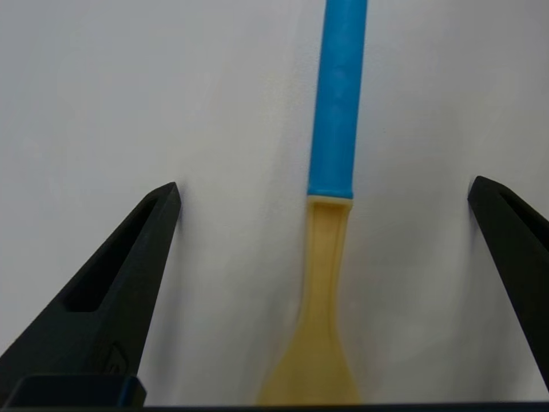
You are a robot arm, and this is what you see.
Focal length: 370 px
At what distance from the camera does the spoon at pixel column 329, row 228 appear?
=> 13.0 cm
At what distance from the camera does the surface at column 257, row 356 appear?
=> 13.4 cm
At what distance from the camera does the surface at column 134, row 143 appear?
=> 14.1 cm
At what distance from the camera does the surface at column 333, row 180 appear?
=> 12.9 cm
